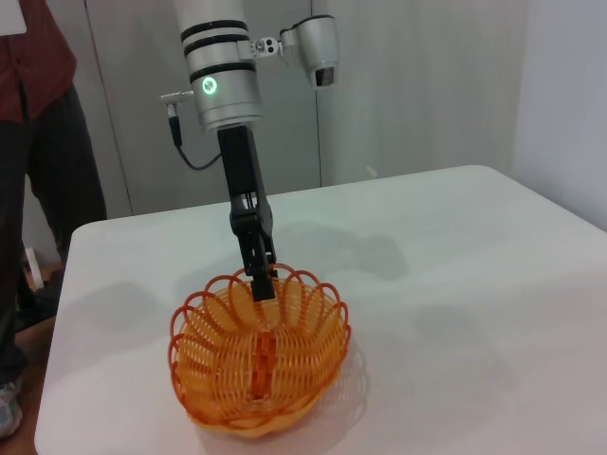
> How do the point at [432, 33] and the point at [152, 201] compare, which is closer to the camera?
the point at [432, 33]
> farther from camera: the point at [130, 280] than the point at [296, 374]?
yes
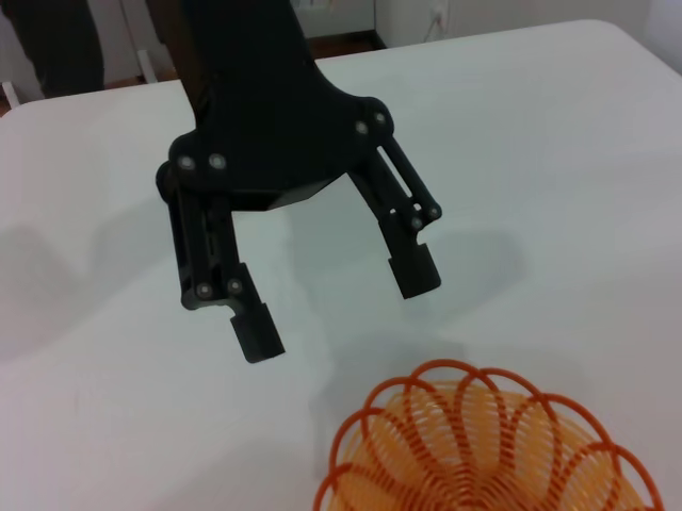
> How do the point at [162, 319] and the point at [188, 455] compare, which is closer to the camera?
the point at [188, 455]
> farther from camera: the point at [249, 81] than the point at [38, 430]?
no
